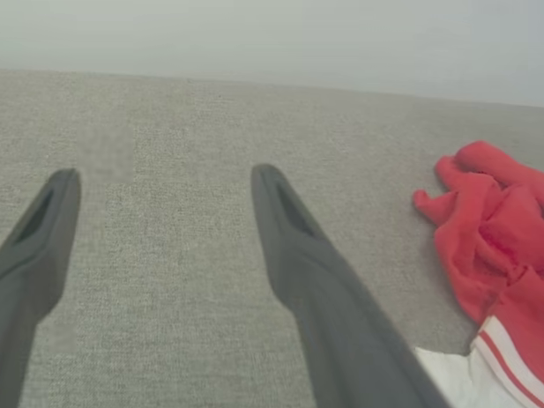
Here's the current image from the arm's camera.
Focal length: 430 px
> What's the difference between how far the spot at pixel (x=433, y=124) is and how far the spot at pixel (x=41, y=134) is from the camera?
By about 6.0in.
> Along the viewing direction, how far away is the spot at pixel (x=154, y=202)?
Looks like 11.0in.
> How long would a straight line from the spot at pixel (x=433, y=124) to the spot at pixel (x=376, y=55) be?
It's about 10.0in.
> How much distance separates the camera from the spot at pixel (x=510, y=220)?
It's about 11.6in away.
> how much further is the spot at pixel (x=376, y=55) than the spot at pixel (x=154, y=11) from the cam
About 5.1in further away.
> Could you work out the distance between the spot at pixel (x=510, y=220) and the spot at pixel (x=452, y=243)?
~1.8in
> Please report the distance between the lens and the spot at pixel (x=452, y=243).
Roughly 10.9in.
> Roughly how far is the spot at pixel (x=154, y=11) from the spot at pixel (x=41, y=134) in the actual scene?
Just about 12.2in.
